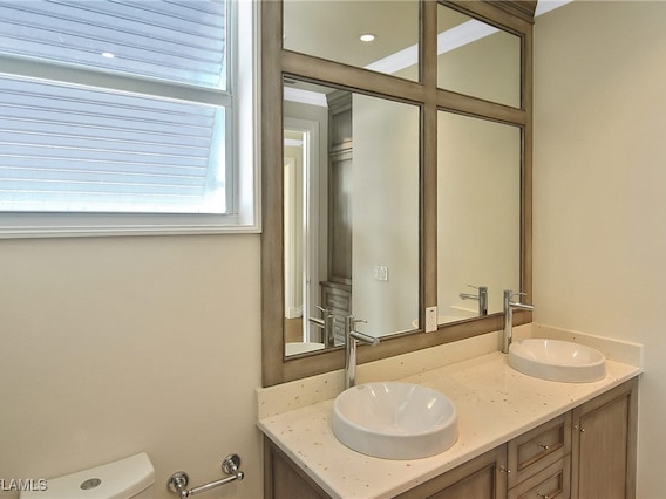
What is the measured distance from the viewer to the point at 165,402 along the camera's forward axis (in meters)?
1.33

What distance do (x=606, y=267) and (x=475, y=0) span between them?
1.43m

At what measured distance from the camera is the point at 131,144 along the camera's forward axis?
137 centimetres

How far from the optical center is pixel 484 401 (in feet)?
5.28

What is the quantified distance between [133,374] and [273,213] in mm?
665

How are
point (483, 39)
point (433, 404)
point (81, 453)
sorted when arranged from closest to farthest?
point (81, 453), point (433, 404), point (483, 39)

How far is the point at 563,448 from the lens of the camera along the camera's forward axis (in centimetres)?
164

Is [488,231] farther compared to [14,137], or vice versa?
[488,231]

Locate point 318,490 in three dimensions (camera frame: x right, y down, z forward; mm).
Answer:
(-41, 683, 1213)

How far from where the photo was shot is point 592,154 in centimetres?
206

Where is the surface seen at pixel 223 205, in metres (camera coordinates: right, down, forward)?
(-0.39, -0.16, 1.54)

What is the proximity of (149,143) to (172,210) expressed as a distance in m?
0.23

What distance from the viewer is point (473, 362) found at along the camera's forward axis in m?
2.03

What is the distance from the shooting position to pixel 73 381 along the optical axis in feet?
3.93

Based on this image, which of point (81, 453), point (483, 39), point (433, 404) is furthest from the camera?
point (483, 39)

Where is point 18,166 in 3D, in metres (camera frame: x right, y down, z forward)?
(-0.88, -0.23, 1.21)

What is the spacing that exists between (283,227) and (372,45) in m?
0.89

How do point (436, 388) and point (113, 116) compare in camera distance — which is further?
point (436, 388)

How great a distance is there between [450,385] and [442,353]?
0.22 meters

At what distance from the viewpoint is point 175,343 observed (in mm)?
1347

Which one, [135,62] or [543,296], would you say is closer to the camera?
[135,62]

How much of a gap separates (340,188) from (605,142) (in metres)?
1.31

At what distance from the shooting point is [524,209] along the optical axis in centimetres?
232
